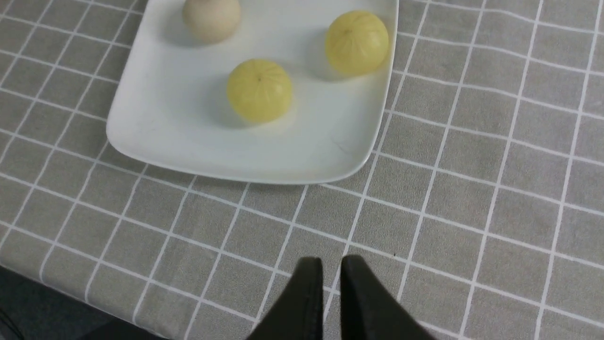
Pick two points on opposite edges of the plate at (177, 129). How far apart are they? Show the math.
Physical size ≈ 24.5 cm
Edge pixels: (116, 92), (387, 92)
Size in the image = 387 - 116 = 271 px
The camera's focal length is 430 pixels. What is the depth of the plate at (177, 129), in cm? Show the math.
Depth = focal length · physical size / size in the image = 430 · 24.5 / 271 = 38.9 cm
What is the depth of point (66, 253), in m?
0.374
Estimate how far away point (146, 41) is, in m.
0.420
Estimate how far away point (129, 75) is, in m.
0.404
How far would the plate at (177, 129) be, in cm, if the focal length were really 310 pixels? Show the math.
Depth = focal length · physical size / size in the image = 310 · 24.5 / 271 = 28.0 cm
